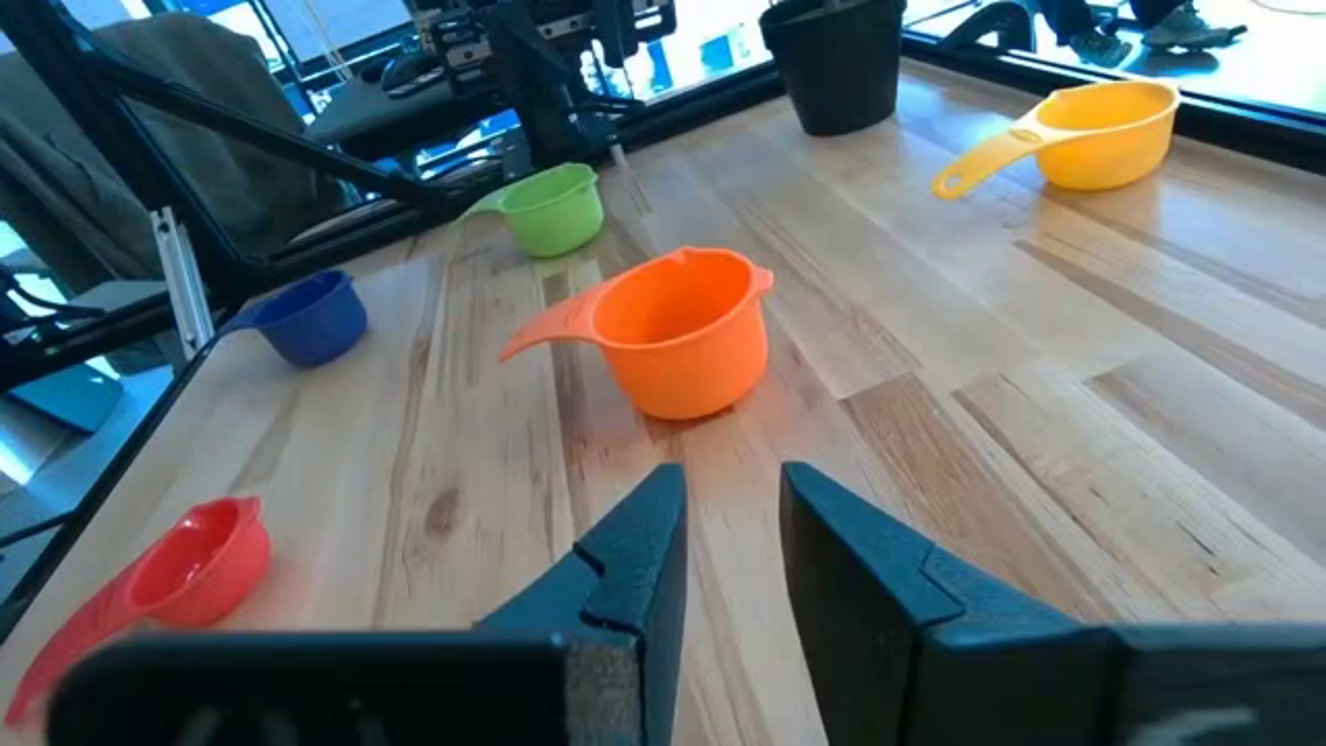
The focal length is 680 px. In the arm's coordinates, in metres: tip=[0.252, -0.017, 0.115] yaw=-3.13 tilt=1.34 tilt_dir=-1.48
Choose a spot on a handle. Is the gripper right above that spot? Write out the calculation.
Handle: pixel (1016, 144)
Where the gripper would land: below the picture
Offset right in the picture ≈ 0.164 m
Offset up in the picture ≈ 0.308 m
Picture right, in the arm's axes = (cos(yaw), sin(yaw)) = (cos(-3.13), sin(-3.13)) = (-1.000, -0.012)
Picture up, in the arm's axes = (-sin(yaw), cos(yaw)) = (0.012, -1.000)
Move = offset right × picture right + offset up × picture up = 0.164 × (-1.000, -0.012) + 0.308 × (0.012, -1.000) = (-0.160, -0.310) m
Target = tip + move = (0.252, -0.017) + (-0.160, -0.310) = (0.092, -0.327) m
Length of the move = √((-0.160)² + (-0.310)²) = 0.349 m
Lined up (within 0.02 m)? 0.349 ≥ 0.02, so no
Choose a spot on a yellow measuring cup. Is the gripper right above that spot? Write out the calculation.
Yellow measuring cup: pixel (1088, 158)
Where the gripper would land: below the picture
Offset right in the picture ≈ 0.197 m
Offset up in the picture ≈ 0.295 m
Picture right, in the arm's axes = (cos(yaw), sin(yaw)) = (cos(-3.13), sin(-3.13)) = (-1.000, -0.012)
Picture up, in the arm's axes = (-sin(yaw), cos(yaw)) = (0.012, -1.000)
Move = offset right × picture right + offset up × picture up = 0.197 × (-1.000, -0.012) + 0.295 × (0.012, -1.000) = (-0.193, -0.297) m
Target = tip + move = (0.252, -0.017) + (-0.193, -0.297) = (0.059, -0.314) m
Length of the move = √((-0.193)² + (-0.297)²) = 0.354 m
Lined up (within 0.02 m)? 0.354 ≥ 0.02, so no
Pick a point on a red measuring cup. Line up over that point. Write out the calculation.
Red measuring cup: pixel (199, 587)
Where the gripper would land: below the picture
Offset right in the picture ≈ -0.268 m
Offset up in the picture ≈ 0.112 m
Picture right, in the arm's axes = (cos(yaw), sin(yaw)) = (cos(-3.13), sin(-3.13)) = (-1.000, -0.012)
Picture up, in the arm's axes = (-sin(yaw), cos(yaw)) = (0.012, -1.000)
Move = offset right × picture right + offset up × picture up = -0.268 × (-1.000, -0.012) + 0.112 × (0.012, -1.000) = (0.269, -0.109) m
Target = tip + move = (0.252, -0.017) + (0.269, -0.109) = (0.521, -0.126) m
Length of the move = √(0.269² + (-0.109)²) = 0.290 m
Already lined up (within 0.02 m)? 0.290 ≥ 0.02, so no
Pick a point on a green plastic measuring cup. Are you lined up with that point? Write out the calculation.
Green plastic measuring cup: pixel (550, 206)
Where the gripper would land: below the picture
Offset right in the picture ≈ -0.136 m
Offset up in the picture ≈ 0.415 m
Picture right, in the arm's axes = (cos(yaw), sin(yaw)) = (cos(-3.13), sin(-3.13)) = (-1.000, -0.012)
Picture up, in the arm's axes = (-sin(yaw), cos(yaw)) = (0.012, -1.000)
Move = offset right × picture right + offset up × picture up = -0.136 × (-1.000, -0.012) + 0.415 × (0.012, -1.000) = (0.141, -0.413) m
Target = tip + move = (0.252, -0.017) + (0.141, -0.413) = (0.393, -0.430) m
Length of the move = √(0.141² + (-0.413)²) = 0.436 m
Lined up (within 0.02 m)? 0.436 ≥ 0.02, so no
